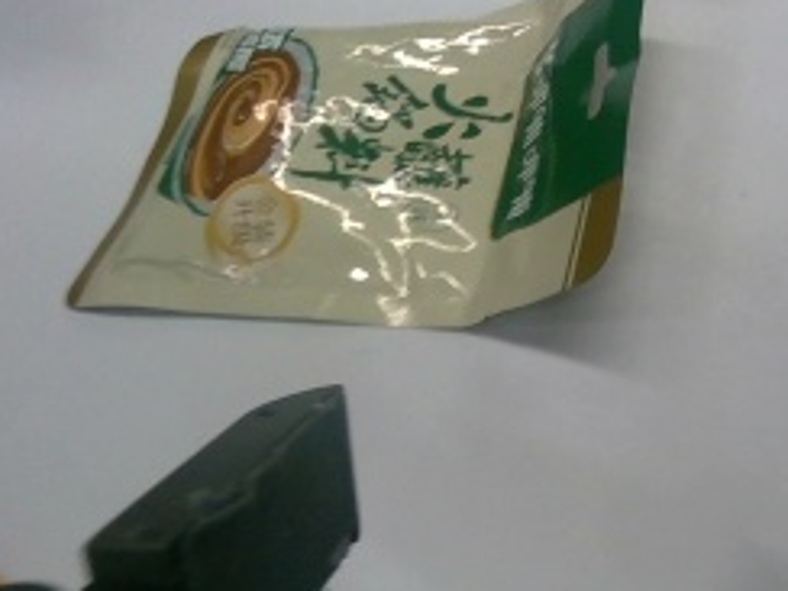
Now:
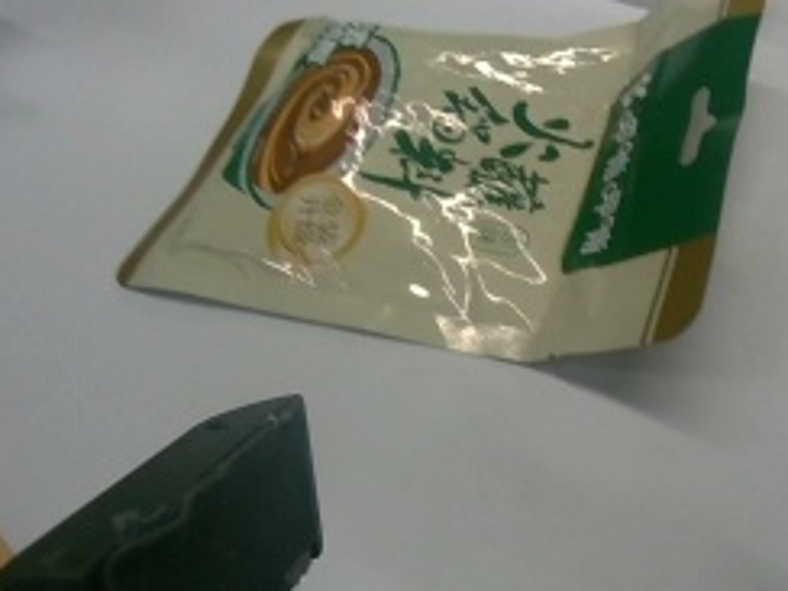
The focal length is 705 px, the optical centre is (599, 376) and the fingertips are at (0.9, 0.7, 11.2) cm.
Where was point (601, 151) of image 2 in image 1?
[519, 121]
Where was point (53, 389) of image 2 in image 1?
[14, 415]
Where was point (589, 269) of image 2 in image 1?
[515, 232]
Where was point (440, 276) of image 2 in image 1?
[376, 259]
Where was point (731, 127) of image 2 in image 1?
[629, 75]
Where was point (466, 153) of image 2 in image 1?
[390, 139]
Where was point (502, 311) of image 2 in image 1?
[437, 284]
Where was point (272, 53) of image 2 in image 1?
[194, 68]
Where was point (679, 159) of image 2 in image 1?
[587, 114]
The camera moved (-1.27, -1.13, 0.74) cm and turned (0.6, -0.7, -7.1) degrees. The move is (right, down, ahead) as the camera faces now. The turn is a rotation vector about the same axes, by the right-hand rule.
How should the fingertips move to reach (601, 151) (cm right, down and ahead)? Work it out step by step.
Match in image 1: (519, 121)
Lens distortion: small
Without the rotation = (519, 121) rotated by (-0.6, 0.7, 7.1) degrees = (559, 122)
Shift in x = 559 - 601 = -42 px
Pixels from centre = 559 - 599 = -40 px
Depth = (focal length · move right - pixels from centre · move ahead) / shift = (705 · (-1.27) - (-40) · 0.74) / (-42) = (-895.35 - (-29.6)) / (-42) = -865.75 / (-42) = 20.6 cm
Right of the camera = (x - centre x) · depth / focal length = (601 - 599) · 20.6 / 705 = 0.1 cm
Down from the camera = (y - centre y) · depth / focal length = (151 - 376) · 20.6 / 705 = -6.6 cm
From the fingertips = (right, down, depth) - fingertips = (0.1, -6.6, 20.6) - (0.9, 0.7, 11.2) = (-0.8, -7.3, 9.4) cm
Between the fingers? no
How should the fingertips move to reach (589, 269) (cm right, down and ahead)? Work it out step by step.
Match in image 1: (515, 232)
Lens distortion: small
Without the rotation = (515, 232) rotated by (-0.6, 0.7, 7.1) degrees = (542, 231)
Shift in x = 542 - 589 = -47 px
Pixels from centre = 542 - 599 = -57 px
Depth = (focal length · move right - pixels from centre · move ahead) / shift = (705 · (-1.27) - (-57) · 0.74) / (-47) = (-895.35 - (-42.18)) / (-47) = -853.17 / (-47) = 18.2 cm
Right of the camera = (x - centre x) · depth / focal length = (589 - 599) · 18.2 / 705 = -0.3 cm
Down from the camera = (y - centre y) · depth / focal length = (269 - 376) · 18.2 / 705 = -2.8 cm
From the fingertips = (right, down, depth) - fingertips = (-0.3, -2.8, 18.2) - (0.9, 0.7, 11.2) = (-1.2, -3.5, 7.0) cm
Between the fingers? no
